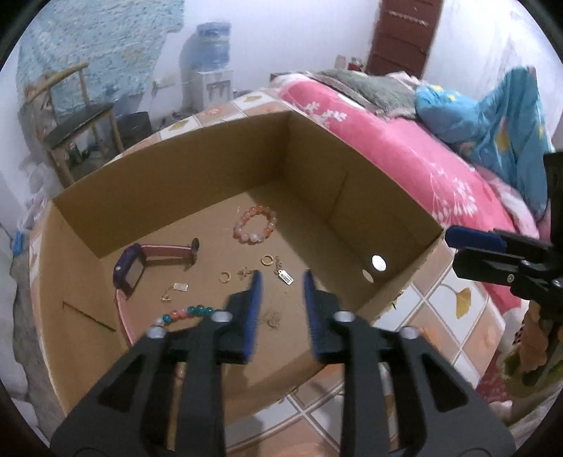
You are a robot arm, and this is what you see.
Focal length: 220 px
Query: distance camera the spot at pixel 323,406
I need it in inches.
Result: 5.7 inches
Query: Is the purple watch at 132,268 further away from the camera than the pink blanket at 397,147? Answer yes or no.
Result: No
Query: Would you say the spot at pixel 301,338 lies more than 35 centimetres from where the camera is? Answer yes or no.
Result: No
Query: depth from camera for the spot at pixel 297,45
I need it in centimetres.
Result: 151.7 centimetres
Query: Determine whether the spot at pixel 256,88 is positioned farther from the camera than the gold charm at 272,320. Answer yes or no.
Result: Yes
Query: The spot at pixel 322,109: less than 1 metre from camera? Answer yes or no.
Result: Yes
